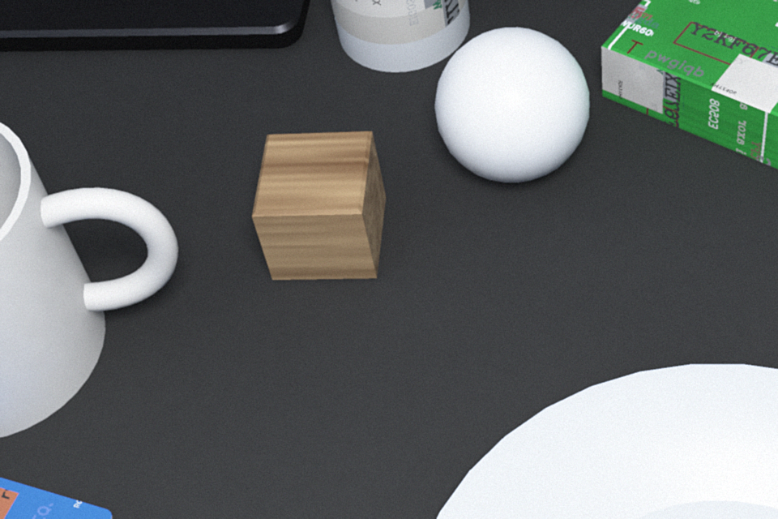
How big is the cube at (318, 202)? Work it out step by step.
True size ≈ 5.1 cm
Edges: (317, 133), (320, 278)
Apparent size = sqrt((320 - 317)^2 + (278 - 133)^2) = 145 px
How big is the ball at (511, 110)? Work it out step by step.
True size ≈ 5.3 cm
Edges: (511, 27), (511, 182)
Apparent size = 182 - 27 = 155 px
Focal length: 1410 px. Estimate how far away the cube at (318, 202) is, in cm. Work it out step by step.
Depth = focal length * true size / apparent size = 1410 * 5.1 / 145 = 49.6 cm
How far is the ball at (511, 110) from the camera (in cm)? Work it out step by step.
Depth = focal length * true size / apparent size = 1410 * 5.3 / 155 = 48.2 cm
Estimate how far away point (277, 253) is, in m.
0.491
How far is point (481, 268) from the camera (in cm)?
49.6
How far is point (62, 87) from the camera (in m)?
0.584
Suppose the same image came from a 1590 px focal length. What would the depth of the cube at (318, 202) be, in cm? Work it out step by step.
Depth = focal length * true size / apparent size = 1590 * 5.1 / 145 = 55.9 cm
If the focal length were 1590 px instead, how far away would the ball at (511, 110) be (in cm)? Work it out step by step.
Depth = focal length * true size / apparent size = 1590 * 5.3 / 155 = 54.4 cm
